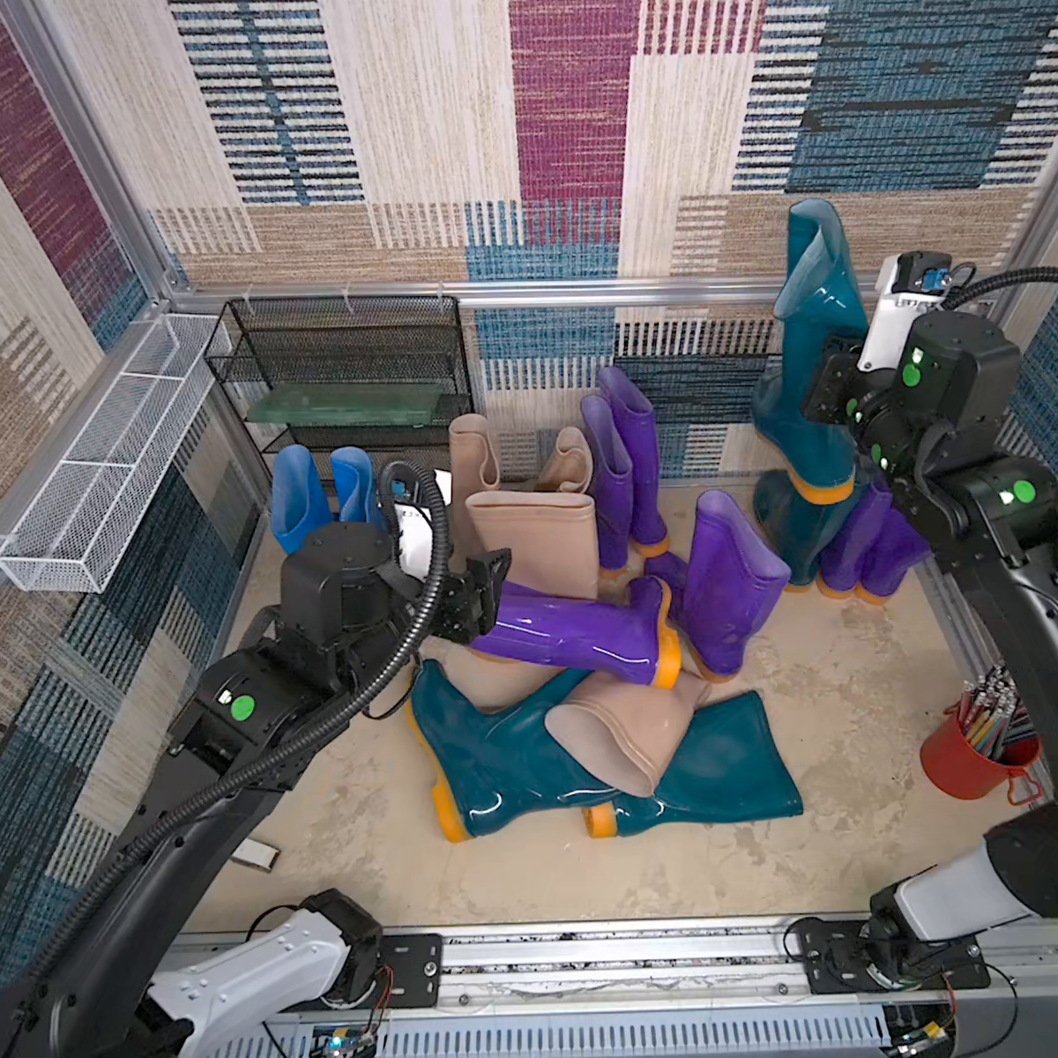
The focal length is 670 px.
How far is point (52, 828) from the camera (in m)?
0.74
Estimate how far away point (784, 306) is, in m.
0.61
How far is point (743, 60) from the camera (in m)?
0.75
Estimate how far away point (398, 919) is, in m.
0.79
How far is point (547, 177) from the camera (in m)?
0.85
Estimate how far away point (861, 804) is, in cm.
86.6
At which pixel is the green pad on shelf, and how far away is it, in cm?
(296, 403), 100.0 cm
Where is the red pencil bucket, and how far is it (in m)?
(945, 749), 0.916 m
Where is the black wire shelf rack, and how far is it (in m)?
(386, 377), 1.095 m
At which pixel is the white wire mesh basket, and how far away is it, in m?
(76, 527), 0.723 m
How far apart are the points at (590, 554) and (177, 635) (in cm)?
63.2
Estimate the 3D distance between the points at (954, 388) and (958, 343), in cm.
2.8
